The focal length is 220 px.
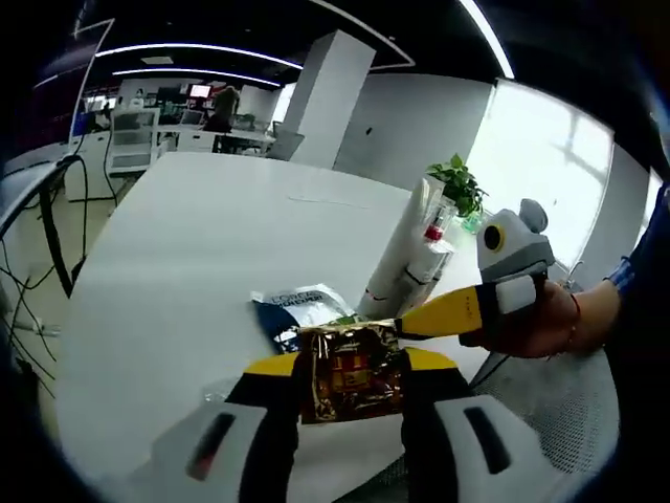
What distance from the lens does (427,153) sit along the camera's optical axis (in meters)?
2.642

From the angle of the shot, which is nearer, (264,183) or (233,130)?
(264,183)

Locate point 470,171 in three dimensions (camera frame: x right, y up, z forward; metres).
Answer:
(1.641, 1.003, 2.265)

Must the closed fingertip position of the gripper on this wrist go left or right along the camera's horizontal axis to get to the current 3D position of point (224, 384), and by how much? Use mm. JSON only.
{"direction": "left", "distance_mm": 94}

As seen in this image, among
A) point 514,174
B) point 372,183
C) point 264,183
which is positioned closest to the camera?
point 264,183

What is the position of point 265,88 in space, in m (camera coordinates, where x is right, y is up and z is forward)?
(-1.822, 4.055, 4.158)

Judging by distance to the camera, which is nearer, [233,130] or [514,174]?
[514,174]

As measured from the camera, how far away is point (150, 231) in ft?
0.860

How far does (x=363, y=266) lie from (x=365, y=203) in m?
0.478

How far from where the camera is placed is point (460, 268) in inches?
22.45

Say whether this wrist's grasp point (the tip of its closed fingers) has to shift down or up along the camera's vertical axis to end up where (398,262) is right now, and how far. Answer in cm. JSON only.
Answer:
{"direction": "up", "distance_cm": 3.9}

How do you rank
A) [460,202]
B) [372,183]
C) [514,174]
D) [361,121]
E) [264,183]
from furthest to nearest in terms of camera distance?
[361,121] → [514,174] → [372,183] → [460,202] → [264,183]

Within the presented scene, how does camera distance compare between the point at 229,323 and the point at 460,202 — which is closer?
the point at 229,323

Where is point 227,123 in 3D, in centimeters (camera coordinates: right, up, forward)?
(-123.2, 142.8, 191.9)

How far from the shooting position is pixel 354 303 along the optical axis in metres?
0.297

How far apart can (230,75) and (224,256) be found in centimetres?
571.2

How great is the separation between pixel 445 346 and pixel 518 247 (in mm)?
187

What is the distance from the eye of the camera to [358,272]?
0.370 m

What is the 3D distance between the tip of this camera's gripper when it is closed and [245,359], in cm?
10.7

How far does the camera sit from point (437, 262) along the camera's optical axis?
224 millimetres

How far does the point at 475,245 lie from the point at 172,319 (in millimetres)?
1142

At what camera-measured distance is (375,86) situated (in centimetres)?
317.0

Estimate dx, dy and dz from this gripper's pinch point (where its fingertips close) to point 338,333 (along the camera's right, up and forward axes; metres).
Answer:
(0.003, 0.007, -0.012)

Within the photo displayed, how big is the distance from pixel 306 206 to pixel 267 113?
17.340 feet

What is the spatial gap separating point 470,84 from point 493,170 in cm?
136.1

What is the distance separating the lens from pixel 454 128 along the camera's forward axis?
90.73 inches

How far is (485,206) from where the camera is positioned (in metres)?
2.176
